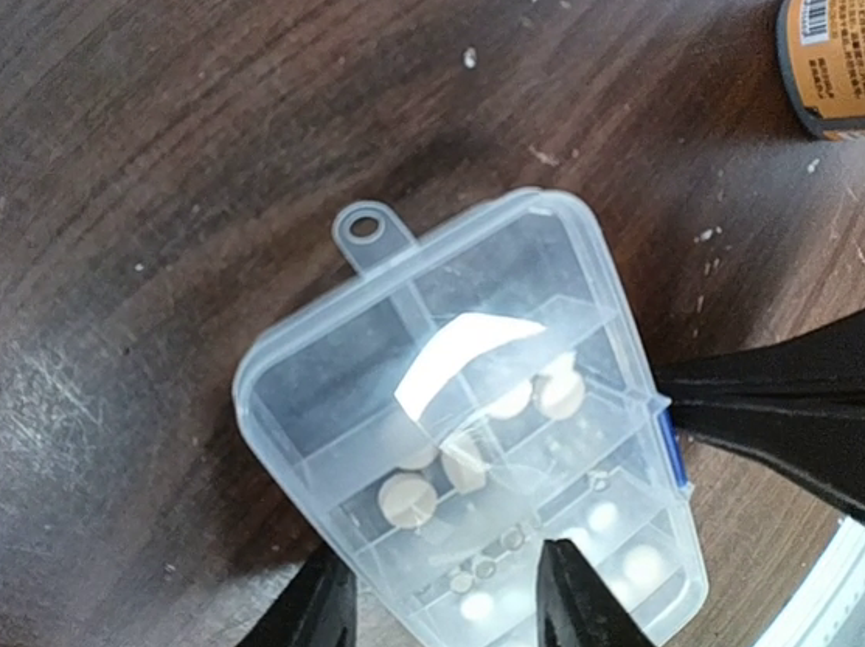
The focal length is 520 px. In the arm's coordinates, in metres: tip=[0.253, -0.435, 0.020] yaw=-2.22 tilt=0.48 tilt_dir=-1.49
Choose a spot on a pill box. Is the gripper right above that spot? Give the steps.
Pill box: at (455, 411)
Going straight down, the gripper lands at: (438, 553)
Error right in the image ~ 0.004 m
Error up in the image ~ 0.031 m
Image right, in the arm's axes = (cos(yaw), sin(yaw)) = (cos(-2.22), sin(-2.22)) = (-0.605, -0.797)
Image up, in the arm's axes = (-sin(yaw), cos(yaw)) = (0.797, -0.605)
Move = error right * image right + error up * image up = 0.004 * (-0.605, -0.797) + 0.031 * (0.797, -0.605) = (0.022, -0.022) m
New position = tip + move = (0.253, -0.435) + (0.022, -0.022) = (0.275, -0.457) m
Length of the move = sqrt(0.022**2 + (-0.022)**2) = 0.031 m
Lined up (within 0.02 m)? 0.031 >= 0.02, so no
